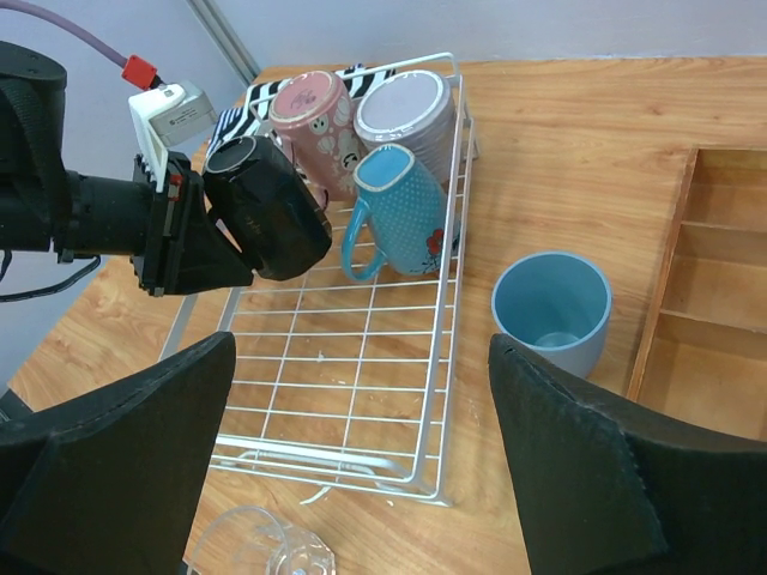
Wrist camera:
Could you estimate how far the pink mug @ (x=309, y=113) is from the fingertips of the gripper? [m]
Roughly 0.36 m.
Is the fingertip distance to the dark mug @ (x=257, y=192) shorter than 0.1 m?
no
How far forward, along the gripper's axis, is the wooden tray @ (x=701, y=358) from the tips of the jaws? [m]
Around 0.10 m forward.
Robot, how far are your fingertips from the light blue tumbler @ (x=553, y=300)? [m]
0.27 m away.
Q: lateral offset of the wooden tray @ (x=701, y=358) from the end effector's fingertips. [m]
0.25 m to the right, approximately.
